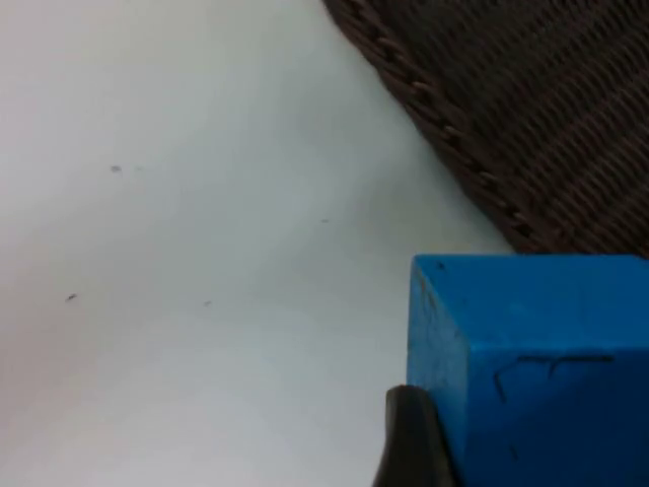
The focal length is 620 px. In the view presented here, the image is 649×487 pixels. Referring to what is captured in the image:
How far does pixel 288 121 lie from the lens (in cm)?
32.1

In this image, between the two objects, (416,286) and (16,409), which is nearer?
(416,286)

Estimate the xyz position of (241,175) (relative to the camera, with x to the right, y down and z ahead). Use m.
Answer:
(-0.042, -0.044, 0.316)

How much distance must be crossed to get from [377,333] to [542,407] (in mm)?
229

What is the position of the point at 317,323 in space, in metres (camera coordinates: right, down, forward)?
(-0.003, 0.031, 0.311)

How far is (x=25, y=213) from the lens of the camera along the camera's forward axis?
30.4 centimetres

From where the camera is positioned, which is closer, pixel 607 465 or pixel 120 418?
pixel 607 465

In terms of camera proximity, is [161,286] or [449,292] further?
[161,286]

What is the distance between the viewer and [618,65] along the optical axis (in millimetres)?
326

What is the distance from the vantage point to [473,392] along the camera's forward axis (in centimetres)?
8.5

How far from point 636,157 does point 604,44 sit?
0.06 m

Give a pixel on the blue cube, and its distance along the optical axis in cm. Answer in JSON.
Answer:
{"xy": [528, 365], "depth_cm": 8.4}

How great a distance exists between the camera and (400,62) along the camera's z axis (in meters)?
0.26

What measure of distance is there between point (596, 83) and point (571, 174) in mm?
51

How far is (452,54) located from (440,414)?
0.839ft

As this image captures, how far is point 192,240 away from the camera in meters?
0.31

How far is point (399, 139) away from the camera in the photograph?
32.5 cm

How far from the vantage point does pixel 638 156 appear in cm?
32.0
